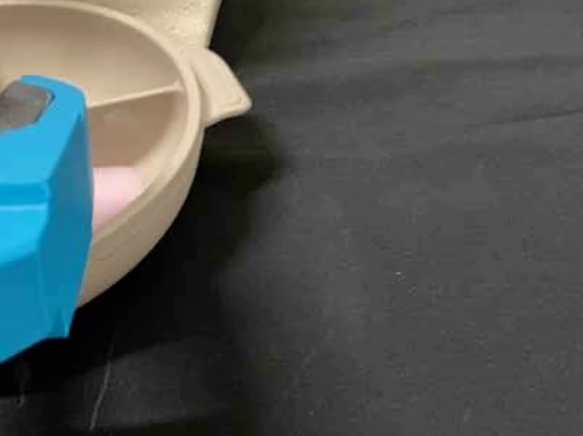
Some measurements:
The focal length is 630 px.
depth from camera for the spot at 566,317
(Unit: centimeters) -> 23.1 cm
From the camera, how far is the spot at 22,61? (Unit: centimeters) -> 30.2 cm
is the spot at 200,15 nearer to camera compared to the spot at 402,5
True or false? -> true
Tell me: the spot at 318,2 or the spot at 125,64, which is nearer the camera? -> the spot at 125,64
I'd like the distance from the camera to the spot at 512,317. (Unit: centimeters) -> 23.2 cm
